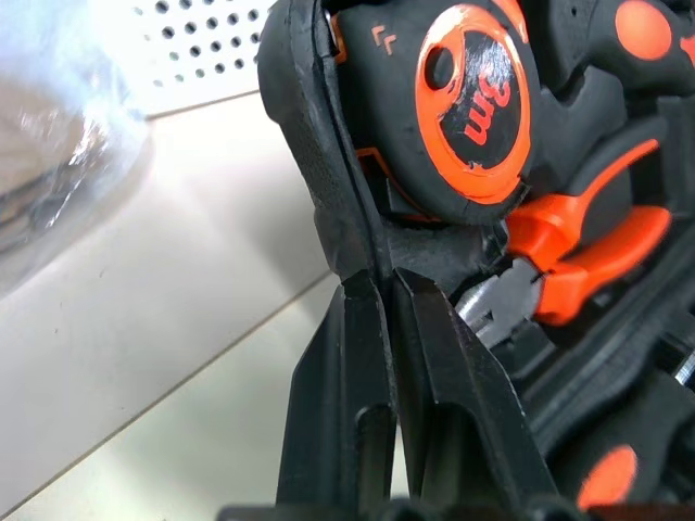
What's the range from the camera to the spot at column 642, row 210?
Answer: 15.8 cm.
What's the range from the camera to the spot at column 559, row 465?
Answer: 12.6 cm.
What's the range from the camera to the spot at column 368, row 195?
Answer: 9.2 cm.
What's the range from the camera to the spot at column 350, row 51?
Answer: 8.7 cm.
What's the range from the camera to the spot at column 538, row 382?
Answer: 12.6 cm.
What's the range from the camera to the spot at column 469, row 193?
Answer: 10.5 cm.
